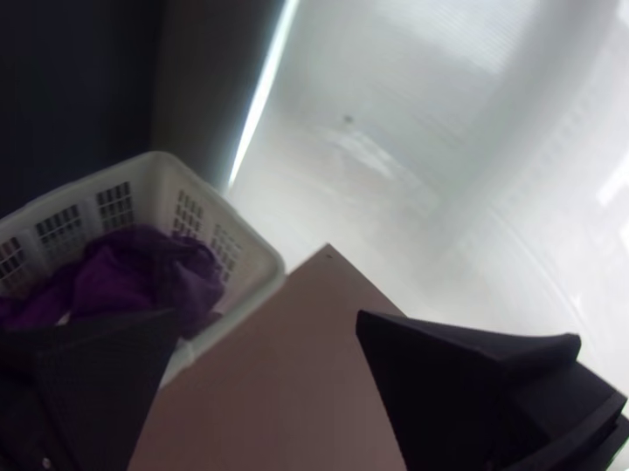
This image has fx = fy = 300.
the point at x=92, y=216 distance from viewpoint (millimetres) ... 501
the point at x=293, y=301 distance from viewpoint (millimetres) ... 480
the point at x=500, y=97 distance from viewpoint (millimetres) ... 404
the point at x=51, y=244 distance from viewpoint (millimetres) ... 431
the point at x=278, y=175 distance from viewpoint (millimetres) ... 776
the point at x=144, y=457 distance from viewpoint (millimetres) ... 241
